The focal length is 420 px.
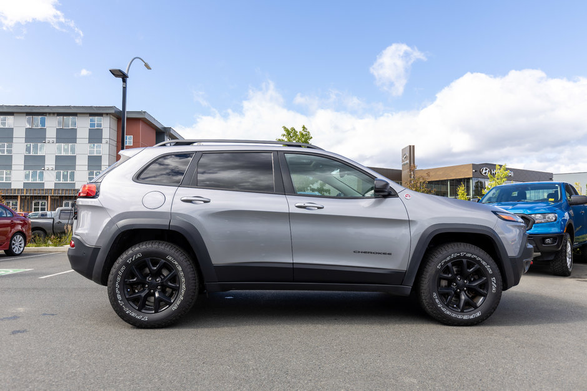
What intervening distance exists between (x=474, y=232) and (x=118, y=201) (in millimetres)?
3543

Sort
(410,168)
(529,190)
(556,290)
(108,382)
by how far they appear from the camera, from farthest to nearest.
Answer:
(410,168) > (529,190) > (556,290) > (108,382)

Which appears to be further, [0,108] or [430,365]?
[0,108]

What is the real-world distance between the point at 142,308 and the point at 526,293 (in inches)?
202

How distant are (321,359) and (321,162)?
199 centimetres

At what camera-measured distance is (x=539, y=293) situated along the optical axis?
5887 mm

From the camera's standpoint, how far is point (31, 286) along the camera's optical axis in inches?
249

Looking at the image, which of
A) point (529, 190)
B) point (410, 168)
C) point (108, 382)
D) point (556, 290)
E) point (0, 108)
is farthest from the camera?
point (0, 108)

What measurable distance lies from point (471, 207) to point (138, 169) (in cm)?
343

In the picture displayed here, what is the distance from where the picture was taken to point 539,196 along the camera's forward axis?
830 centimetres

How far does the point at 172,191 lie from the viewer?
4129 millimetres

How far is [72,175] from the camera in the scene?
47.3m

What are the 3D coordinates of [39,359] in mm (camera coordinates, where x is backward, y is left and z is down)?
(-3137, 1923, 1241)

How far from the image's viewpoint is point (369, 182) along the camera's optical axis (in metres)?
4.31

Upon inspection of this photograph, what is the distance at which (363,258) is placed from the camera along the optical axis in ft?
13.3

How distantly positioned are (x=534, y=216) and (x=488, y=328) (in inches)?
164

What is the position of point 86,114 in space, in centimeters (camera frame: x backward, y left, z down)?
(-4644, 2316, -908)

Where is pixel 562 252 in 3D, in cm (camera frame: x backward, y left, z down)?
(-738, -479, 102)

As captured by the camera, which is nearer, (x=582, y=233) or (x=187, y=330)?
(x=187, y=330)

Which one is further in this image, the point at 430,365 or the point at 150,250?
the point at 150,250

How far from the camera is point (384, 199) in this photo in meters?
4.14

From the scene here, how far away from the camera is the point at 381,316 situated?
4.50 meters

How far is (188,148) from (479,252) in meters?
3.16
